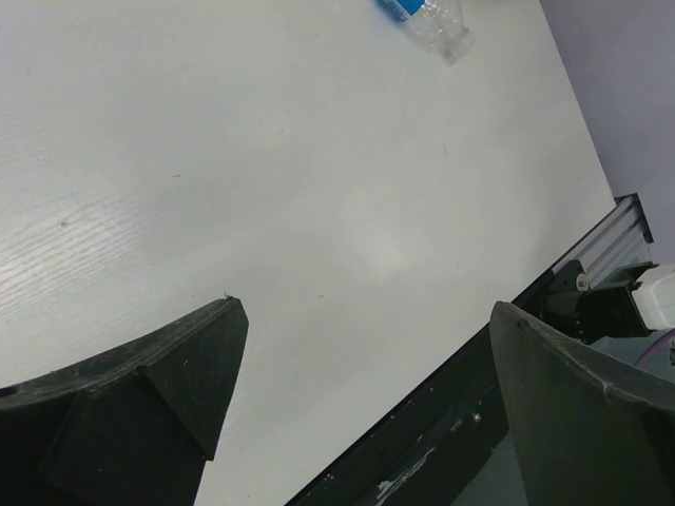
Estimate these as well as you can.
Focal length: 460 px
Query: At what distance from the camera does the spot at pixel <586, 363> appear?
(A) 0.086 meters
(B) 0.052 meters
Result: A
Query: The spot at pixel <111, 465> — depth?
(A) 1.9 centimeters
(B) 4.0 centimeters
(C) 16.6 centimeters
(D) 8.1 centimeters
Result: D
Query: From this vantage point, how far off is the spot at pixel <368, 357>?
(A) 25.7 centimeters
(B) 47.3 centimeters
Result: B
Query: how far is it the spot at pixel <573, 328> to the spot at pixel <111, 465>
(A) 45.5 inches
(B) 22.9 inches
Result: B
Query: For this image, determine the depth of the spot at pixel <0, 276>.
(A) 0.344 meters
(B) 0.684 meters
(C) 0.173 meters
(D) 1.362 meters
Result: A
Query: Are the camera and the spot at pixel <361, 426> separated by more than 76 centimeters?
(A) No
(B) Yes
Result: A
